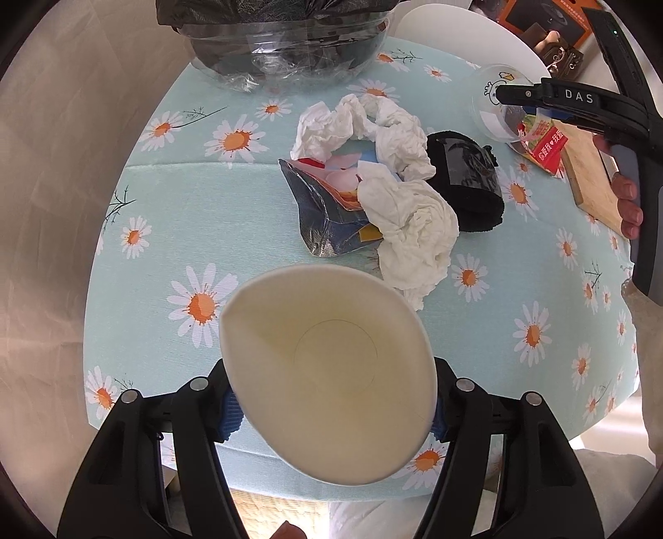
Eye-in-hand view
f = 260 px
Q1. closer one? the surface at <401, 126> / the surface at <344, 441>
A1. surface at <344, 441>

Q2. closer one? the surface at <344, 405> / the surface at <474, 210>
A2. surface at <344, 405>

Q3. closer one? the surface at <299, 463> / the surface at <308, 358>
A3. surface at <299, 463>

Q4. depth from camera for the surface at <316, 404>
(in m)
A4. 0.076

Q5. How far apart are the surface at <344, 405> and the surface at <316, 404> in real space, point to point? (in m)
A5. 0.009

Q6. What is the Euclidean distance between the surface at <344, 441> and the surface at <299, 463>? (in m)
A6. 0.016

